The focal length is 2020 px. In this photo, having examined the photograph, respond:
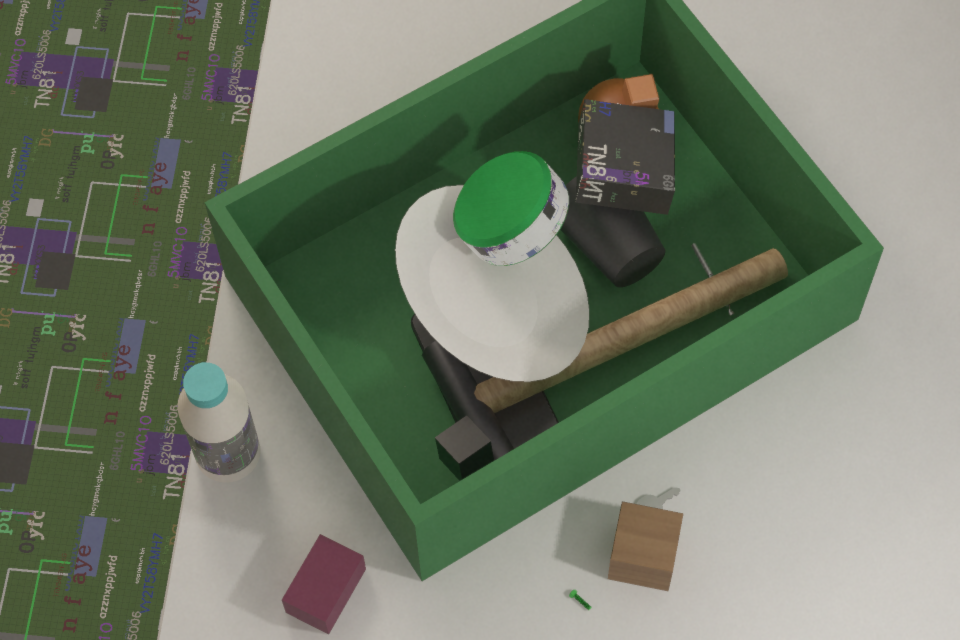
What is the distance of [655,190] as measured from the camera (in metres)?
1.518

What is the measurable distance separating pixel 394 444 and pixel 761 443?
279 mm

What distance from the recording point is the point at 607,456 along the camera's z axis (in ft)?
4.916

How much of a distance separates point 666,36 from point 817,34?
16.4 cm

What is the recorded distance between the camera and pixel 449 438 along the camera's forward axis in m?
1.466

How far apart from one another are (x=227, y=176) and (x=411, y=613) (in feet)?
4.154

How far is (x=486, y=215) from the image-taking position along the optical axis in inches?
58.89

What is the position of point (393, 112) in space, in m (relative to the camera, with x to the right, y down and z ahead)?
(-0.065, -0.157, 1.526)

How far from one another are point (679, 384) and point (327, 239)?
32.7 centimetres

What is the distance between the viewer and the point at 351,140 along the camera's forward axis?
1519 mm

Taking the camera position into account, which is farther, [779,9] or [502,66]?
[779,9]

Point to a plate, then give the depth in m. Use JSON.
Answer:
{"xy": [489, 300], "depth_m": 1.523}

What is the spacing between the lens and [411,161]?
1.598 m

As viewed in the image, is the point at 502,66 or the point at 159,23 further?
the point at 159,23

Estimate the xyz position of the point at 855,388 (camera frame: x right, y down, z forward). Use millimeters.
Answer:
(289, 53, 1553)

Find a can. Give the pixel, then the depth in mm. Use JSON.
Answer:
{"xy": [511, 208], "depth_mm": 1485}

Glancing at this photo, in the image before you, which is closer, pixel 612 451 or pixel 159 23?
pixel 612 451

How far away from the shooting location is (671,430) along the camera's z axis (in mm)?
1536

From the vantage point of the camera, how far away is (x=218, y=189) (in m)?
2.637
